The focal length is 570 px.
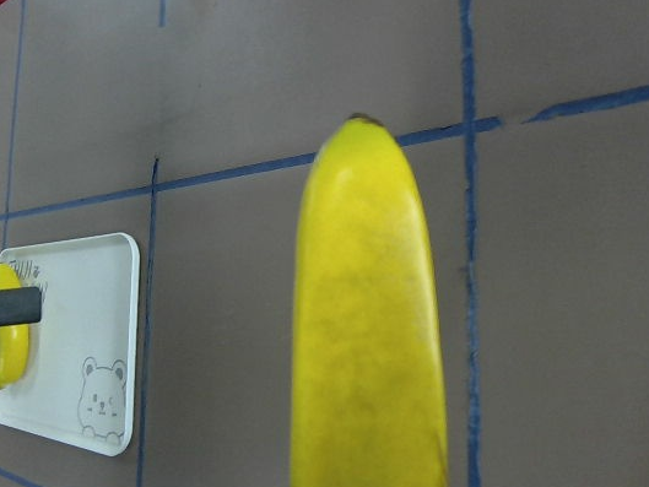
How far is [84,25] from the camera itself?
2.731 ft

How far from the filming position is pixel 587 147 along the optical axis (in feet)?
1.273

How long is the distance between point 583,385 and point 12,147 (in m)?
0.929

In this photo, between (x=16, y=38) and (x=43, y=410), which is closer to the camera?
(x=43, y=410)

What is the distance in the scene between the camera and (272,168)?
1.859ft

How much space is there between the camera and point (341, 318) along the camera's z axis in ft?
0.403

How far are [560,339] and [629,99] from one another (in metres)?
0.164

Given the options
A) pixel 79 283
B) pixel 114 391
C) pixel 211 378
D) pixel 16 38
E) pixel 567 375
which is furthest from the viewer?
pixel 16 38

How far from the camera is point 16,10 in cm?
98.6

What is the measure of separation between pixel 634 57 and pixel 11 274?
0.864 meters

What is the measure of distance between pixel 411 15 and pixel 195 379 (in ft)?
1.372

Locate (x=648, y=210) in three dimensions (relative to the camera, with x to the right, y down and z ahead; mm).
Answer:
(204, -21, 362)

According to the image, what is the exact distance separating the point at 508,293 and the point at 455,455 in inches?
4.98

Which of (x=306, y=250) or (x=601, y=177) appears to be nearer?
(x=306, y=250)

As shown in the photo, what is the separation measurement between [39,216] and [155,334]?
34.3cm

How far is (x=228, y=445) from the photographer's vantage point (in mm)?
564

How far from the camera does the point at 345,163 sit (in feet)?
0.445

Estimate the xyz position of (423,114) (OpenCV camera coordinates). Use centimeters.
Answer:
(8.1, -10.6, 46.8)

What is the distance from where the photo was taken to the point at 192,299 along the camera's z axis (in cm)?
62.1

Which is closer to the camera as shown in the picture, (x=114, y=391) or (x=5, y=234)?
(x=114, y=391)

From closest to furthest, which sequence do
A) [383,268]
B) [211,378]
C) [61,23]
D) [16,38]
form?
1. [383,268]
2. [211,378]
3. [61,23]
4. [16,38]

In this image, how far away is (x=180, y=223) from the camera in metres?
0.646

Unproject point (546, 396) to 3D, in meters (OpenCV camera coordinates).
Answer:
(0.151, 0.104, 0.387)
